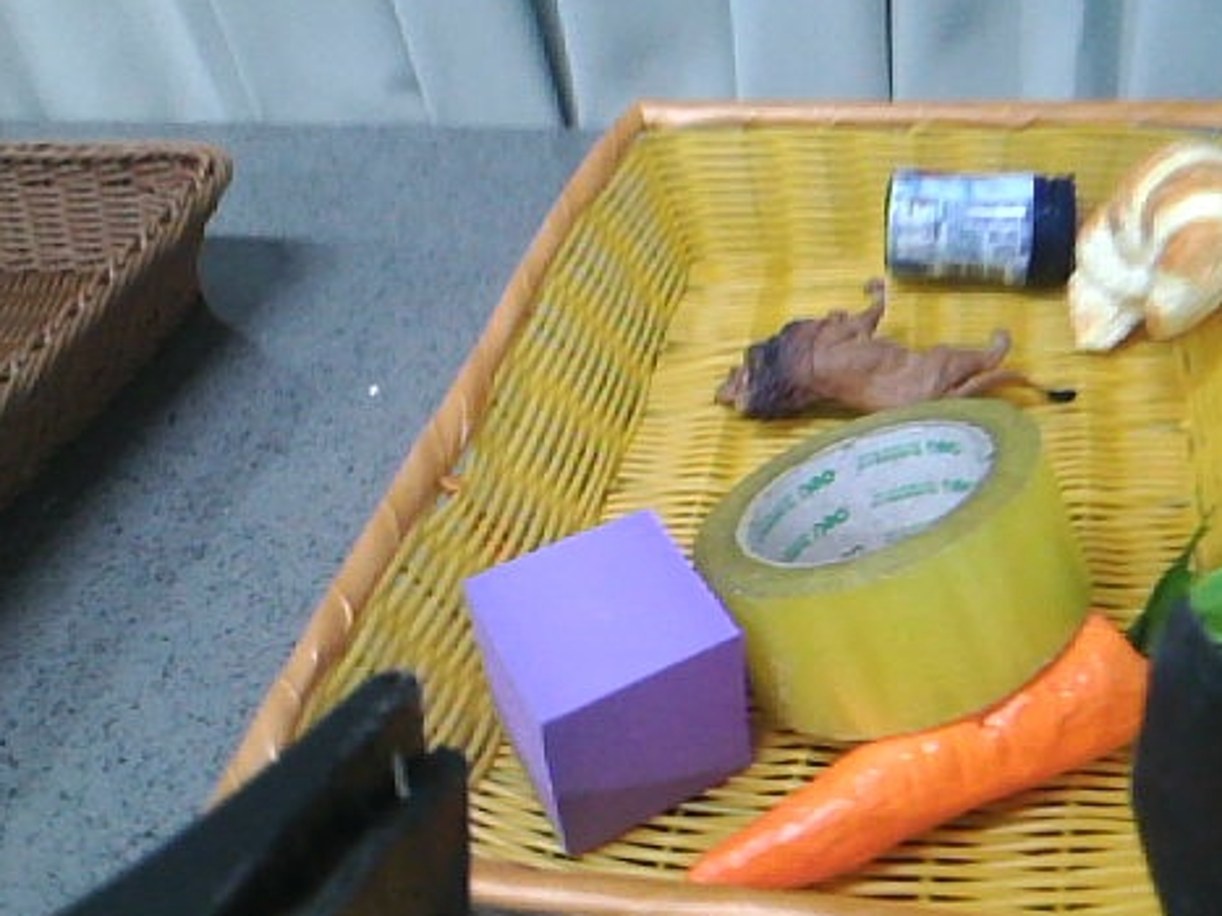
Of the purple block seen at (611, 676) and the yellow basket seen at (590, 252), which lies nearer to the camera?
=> That's the purple block.
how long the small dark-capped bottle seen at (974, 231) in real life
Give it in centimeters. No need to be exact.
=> Looks like 8 cm.
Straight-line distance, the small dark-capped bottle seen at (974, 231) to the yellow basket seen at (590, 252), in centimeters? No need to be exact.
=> Roughly 16 cm in a straight line.
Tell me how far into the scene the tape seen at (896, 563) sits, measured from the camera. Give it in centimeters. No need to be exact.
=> I'd estimate 33 cm.
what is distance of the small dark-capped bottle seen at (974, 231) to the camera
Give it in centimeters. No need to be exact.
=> It's about 55 cm away.
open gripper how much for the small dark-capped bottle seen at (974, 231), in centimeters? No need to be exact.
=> 5 cm
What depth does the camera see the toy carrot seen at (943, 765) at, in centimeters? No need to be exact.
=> Around 34 cm.
